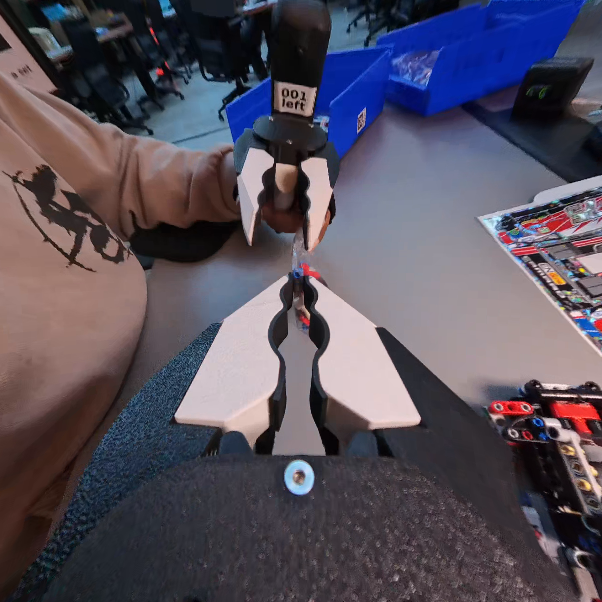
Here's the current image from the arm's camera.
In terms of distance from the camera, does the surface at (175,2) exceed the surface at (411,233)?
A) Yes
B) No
A
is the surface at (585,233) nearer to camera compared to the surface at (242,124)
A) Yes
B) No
A
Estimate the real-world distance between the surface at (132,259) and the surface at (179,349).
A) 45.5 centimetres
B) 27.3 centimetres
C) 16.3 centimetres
C
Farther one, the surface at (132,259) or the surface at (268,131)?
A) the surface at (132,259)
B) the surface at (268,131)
A
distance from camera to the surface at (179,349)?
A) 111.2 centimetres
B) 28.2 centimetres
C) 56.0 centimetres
B
